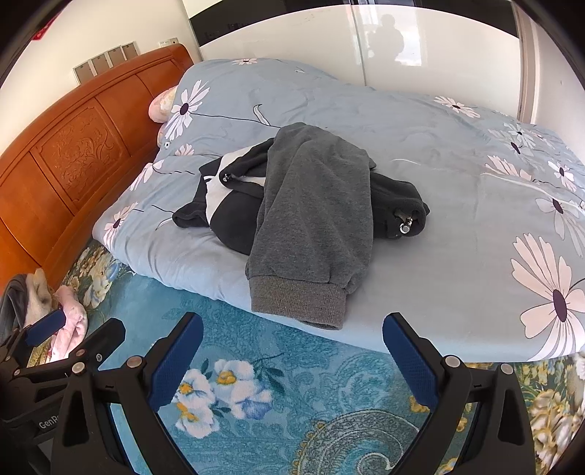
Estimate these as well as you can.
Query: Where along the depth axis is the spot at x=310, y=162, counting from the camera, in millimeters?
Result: 275 mm from the camera.
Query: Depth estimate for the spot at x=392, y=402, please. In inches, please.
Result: The camera is 7.8 in from the spot at x=392, y=402.
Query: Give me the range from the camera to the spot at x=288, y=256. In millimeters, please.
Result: Depth: 225 mm.
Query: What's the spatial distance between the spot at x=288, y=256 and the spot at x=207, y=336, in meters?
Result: Around 0.201 m, point to point.
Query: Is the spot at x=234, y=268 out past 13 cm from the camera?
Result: Yes
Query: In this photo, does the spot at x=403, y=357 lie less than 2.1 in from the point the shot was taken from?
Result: No
